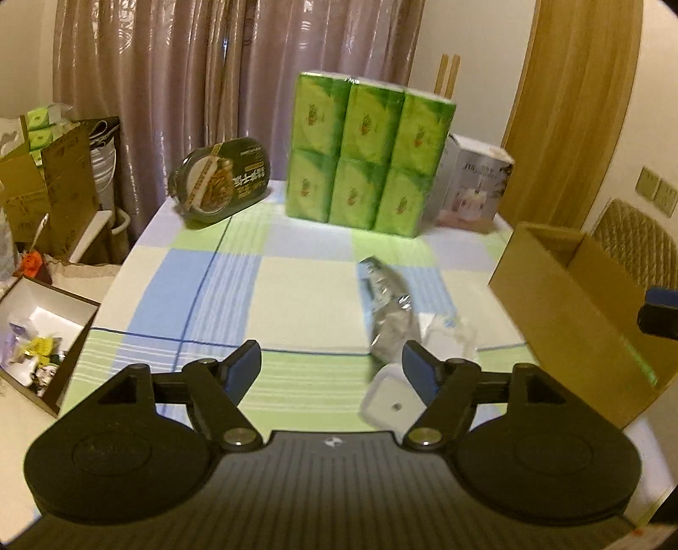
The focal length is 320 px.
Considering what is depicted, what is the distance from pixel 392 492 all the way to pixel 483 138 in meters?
0.921

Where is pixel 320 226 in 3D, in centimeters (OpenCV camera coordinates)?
(-2.3, -8.0, 56.7)

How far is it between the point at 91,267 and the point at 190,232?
54.0 centimetres

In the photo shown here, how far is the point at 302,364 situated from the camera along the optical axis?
335 millimetres

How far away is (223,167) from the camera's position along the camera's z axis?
0.498m

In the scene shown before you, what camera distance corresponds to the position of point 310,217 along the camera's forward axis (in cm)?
56.9

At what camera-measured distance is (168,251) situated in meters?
0.440

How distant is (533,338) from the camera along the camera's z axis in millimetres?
391

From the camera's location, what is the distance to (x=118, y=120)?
1110mm

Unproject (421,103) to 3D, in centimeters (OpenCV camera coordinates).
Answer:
(13.6, -26.0, 42.7)

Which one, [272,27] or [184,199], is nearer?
[184,199]

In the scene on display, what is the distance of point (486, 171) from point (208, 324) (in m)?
0.564

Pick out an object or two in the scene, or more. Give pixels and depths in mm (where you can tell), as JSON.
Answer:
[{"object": "white appliance box", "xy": [473, 188], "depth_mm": 585}, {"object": "silver foil pouch", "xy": [384, 296], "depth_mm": 363}, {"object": "quilted chair", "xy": [636, 250]}, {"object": "dark oval food package", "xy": [223, 180], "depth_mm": 503}, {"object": "cardboard box", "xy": [581, 309], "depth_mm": 305}, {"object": "white square night light", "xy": [392, 404], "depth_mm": 273}]

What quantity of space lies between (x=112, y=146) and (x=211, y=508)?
152.7cm

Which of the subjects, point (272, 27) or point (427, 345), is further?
point (272, 27)

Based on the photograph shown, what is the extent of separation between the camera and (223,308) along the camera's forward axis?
37.7 cm

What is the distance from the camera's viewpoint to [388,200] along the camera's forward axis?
1.775 ft

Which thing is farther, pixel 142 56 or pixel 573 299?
pixel 142 56
